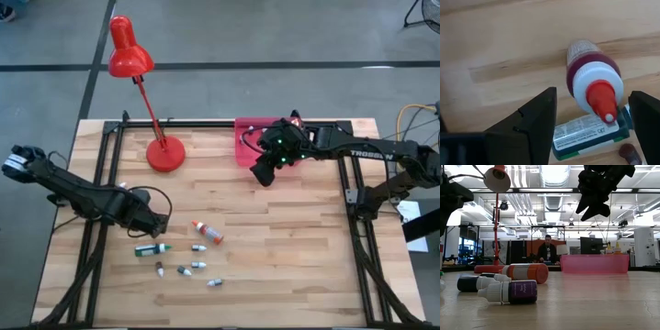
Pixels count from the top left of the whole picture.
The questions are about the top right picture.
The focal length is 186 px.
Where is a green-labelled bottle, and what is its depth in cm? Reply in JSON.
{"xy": [585, 132], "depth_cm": 17.4}
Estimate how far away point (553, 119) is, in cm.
9.6
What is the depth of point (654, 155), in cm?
7.9
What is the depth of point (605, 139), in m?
0.174
